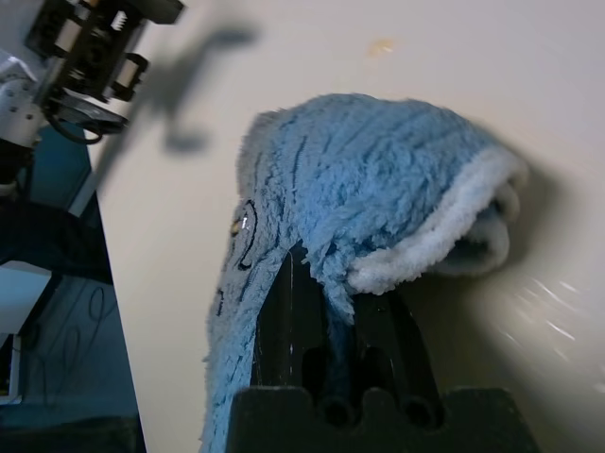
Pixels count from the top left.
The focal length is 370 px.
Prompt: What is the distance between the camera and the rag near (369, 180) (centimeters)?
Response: Roughly 10.1 centimeters from the viewpoint.

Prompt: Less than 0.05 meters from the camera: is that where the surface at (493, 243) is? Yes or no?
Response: No

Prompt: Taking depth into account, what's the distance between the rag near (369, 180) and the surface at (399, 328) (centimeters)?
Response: Close to 4.0 centimeters.

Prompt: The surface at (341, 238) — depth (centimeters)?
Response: I'd say 9.6 centimeters.

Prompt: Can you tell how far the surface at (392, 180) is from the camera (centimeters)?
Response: About 9.8 centimeters.

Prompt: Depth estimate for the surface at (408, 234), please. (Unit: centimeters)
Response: Somewhere near 9.4 centimeters.

